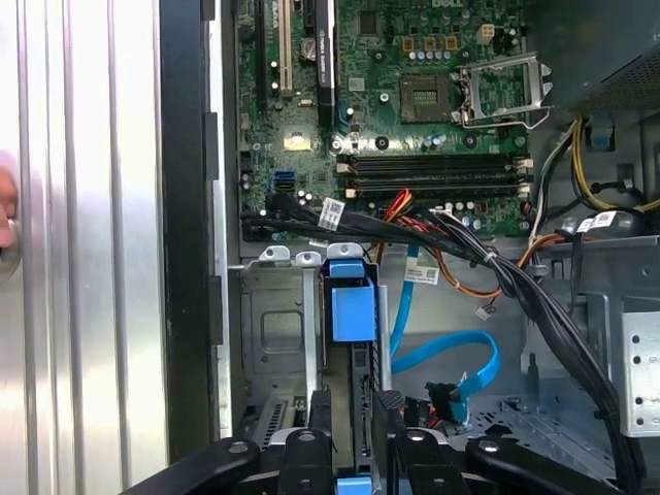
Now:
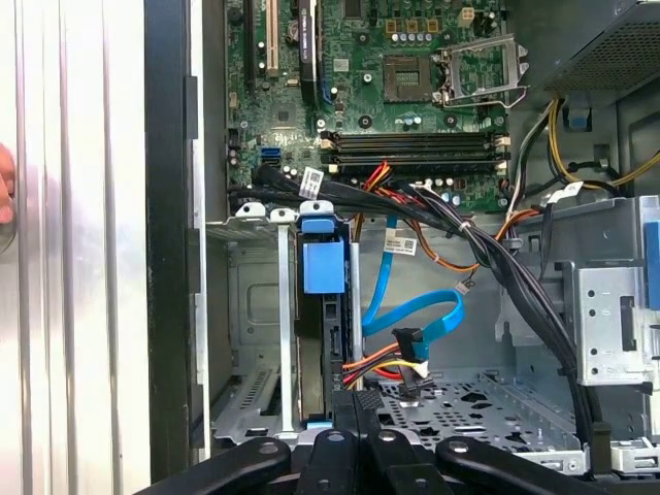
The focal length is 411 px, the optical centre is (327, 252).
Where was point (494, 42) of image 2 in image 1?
[516, 61]
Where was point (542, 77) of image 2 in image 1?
[568, 99]
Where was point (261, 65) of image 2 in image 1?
[274, 85]
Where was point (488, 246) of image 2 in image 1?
[515, 278]
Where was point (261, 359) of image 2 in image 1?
[275, 389]
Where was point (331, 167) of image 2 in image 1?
[348, 192]
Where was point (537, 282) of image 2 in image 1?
[568, 316]
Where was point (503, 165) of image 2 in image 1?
[526, 189]
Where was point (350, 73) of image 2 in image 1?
[365, 93]
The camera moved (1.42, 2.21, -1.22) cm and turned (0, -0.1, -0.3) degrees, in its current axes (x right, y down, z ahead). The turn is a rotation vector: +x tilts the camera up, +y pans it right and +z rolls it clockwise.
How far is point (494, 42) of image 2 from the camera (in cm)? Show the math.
In image 1: (516, 61)
Lens distortion: small
With the camera's turn undone = (516, 61) rotated by (0, 0.1, 0.3) degrees = (518, 62)
Parallax in x = 518 − 494 = 24 px
Pixels from centre = 518 − 327 = 191 px
Depth = (focal length × move right − pixels from centre × move ahead) ÷ parallax = (411 × 1.42 − 191 × (-1.22)) ÷ 24 = (583.62 − (-233.02)) ÷ 24 = 816.64 ÷ 24 = 34.0 cm
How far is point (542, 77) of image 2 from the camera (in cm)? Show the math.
In image 1: (568, 99)
Lens distortion: small
With the camera's turn undone = (568, 99) rotated by (0, 0.1, 0.3) degrees = (570, 100)
Parallax in x = 570 − 542 = 28 px
Pixels from centre = 570 − 327 = 243 px
Depth = (focal length × move right − pixels from centre × move ahead) ÷ parallax = (411 × 1.42 − 243 × (-1.22)) ÷ 28 = (583.62 − (-296.46)) ÷ 28 = 880.08 ÷ 28 = 31.4 cm
